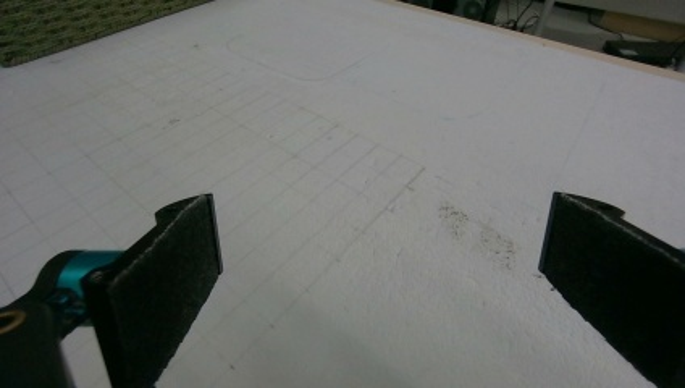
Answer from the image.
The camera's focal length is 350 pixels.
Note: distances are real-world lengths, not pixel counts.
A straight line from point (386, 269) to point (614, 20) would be 101.2 in long.
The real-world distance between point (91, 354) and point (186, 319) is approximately 4.6 in.
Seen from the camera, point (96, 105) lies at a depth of 11.7 in.
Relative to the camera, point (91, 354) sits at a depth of 6.1 in.
